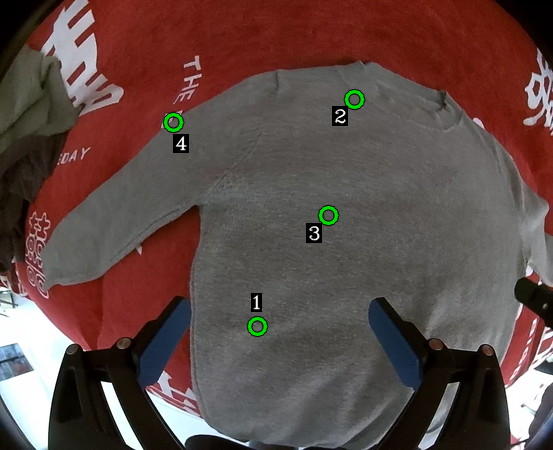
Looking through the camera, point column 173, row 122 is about 8.0 inches away.
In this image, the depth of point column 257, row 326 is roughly 6.1 inches.
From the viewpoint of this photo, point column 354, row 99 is 6.8 inches away.
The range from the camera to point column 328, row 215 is 6.1 inches.
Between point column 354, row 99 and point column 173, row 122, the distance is 7.9 inches.
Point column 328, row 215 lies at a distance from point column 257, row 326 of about 4.0 inches.
